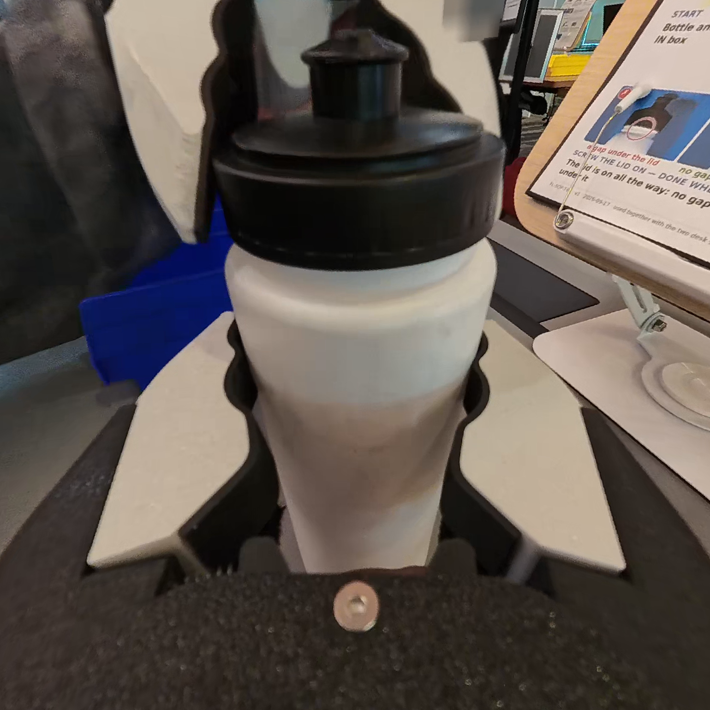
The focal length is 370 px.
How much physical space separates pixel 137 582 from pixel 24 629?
0.013 m

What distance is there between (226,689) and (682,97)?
0.328 m

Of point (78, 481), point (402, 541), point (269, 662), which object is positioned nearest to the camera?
point (269, 662)

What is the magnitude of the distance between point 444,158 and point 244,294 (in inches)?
1.94

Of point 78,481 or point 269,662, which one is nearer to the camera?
point 269,662

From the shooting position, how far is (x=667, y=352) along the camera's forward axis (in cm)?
32.6

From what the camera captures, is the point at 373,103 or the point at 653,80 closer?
the point at 373,103

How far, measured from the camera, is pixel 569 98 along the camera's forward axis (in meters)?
0.268

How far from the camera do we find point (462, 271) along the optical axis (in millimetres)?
80

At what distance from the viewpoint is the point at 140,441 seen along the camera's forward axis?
3.08 inches

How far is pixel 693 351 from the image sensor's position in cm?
32.9

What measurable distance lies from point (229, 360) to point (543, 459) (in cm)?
7.9

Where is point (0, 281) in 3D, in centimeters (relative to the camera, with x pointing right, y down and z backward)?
(-20.4, -4.3, -21.8)

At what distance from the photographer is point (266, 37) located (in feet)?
0.418

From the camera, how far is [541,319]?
0.384 meters

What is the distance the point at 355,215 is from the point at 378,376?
3.6 cm

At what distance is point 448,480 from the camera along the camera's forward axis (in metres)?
0.075

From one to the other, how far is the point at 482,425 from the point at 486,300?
2.9cm

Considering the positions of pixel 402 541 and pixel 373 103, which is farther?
pixel 402 541

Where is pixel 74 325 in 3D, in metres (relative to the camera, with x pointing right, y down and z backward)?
(-0.202, -0.022, -0.273)

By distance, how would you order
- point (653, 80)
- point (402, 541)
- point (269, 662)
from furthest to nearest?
point (653, 80) > point (402, 541) > point (269, 662)

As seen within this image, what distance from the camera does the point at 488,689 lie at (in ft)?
0.140

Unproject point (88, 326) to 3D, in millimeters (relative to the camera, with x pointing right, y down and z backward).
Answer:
(-175, -19, -248)
